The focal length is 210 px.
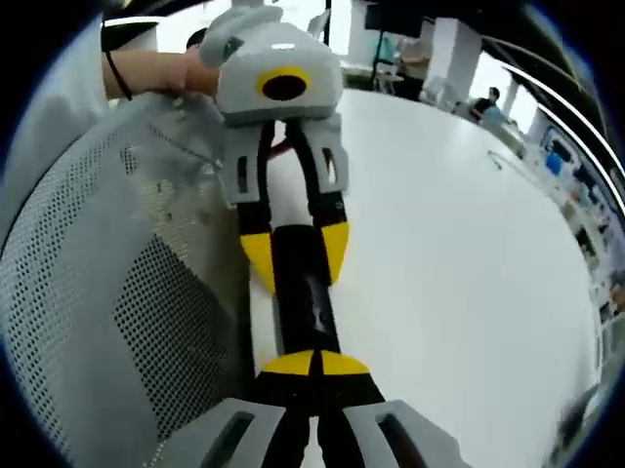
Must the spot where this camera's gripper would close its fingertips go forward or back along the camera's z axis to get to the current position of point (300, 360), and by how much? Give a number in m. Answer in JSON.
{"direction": "back", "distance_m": 0.036}

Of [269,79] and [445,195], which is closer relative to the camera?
[269,79]

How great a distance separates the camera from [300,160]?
0.146 meters

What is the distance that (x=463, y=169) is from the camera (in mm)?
313

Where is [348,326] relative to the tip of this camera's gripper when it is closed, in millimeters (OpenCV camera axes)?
(15, 3, 21)

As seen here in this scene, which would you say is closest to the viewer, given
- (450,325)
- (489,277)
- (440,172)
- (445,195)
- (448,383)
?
(448,383)

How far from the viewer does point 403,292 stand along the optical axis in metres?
0.166

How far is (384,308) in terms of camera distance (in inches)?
6.20

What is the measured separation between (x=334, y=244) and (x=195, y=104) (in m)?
0.209

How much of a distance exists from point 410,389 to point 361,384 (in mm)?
96

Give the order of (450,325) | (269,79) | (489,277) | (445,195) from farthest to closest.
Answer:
(445,195) → (489,277) → (450,325) → (269,79)

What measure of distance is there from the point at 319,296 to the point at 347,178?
84 mm

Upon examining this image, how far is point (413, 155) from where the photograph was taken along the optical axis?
1.009 feet

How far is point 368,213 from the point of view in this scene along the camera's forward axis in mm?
215

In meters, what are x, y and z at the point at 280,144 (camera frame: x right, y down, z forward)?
(-0.030, -0.097, 0.171)

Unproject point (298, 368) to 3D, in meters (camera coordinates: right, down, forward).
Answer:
(-0.007, 0.054, 0.083)

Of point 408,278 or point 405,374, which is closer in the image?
point 405,374

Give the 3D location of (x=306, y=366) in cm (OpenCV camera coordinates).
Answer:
(-0.3, 5.4, 8.5)

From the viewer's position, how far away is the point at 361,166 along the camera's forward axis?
0.268 metres

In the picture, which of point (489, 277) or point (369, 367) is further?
point (489, 277)

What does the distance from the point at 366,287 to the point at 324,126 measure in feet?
0.433

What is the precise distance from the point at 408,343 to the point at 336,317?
0.210 feet

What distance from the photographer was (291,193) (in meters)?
0.225

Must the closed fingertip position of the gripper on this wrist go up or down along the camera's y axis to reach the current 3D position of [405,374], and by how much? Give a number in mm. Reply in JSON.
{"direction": "down", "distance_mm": 41}

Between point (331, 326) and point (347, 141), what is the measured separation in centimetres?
29.6

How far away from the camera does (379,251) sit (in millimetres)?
188

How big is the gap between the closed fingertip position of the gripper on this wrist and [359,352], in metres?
0.033
